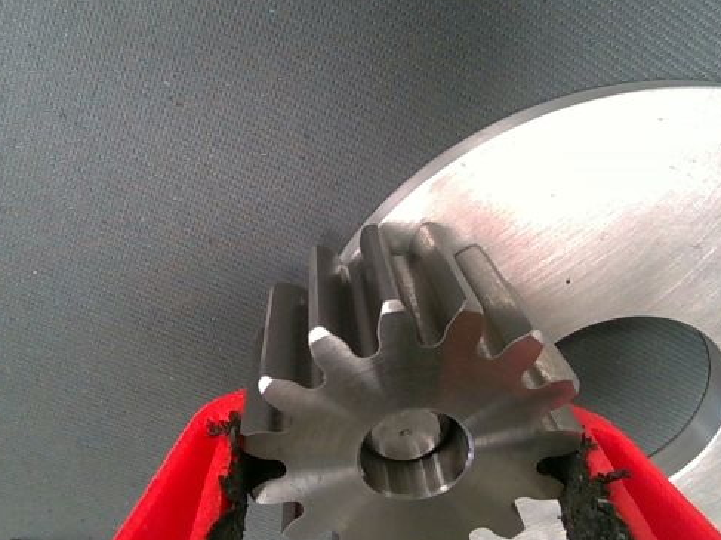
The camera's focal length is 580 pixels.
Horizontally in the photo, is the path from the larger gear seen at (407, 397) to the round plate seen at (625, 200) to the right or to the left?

right

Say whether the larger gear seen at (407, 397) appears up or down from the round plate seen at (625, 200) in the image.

down

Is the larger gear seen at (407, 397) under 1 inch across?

nope

